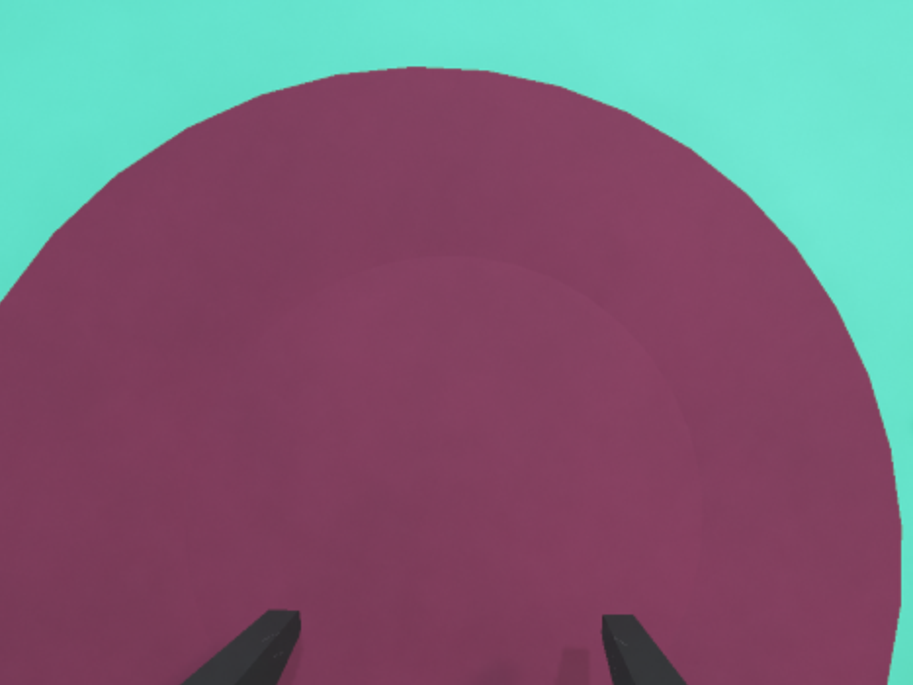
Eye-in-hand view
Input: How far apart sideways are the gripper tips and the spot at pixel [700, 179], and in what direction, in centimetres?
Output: 7.4 cm right.
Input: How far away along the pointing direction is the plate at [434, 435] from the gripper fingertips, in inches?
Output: 1.5 in.
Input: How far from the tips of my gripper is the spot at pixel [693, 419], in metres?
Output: 0.094 m.
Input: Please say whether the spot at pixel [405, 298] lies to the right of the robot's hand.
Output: No.
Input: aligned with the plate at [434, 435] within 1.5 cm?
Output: No.
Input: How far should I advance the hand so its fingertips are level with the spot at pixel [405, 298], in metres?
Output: 0.048 m.
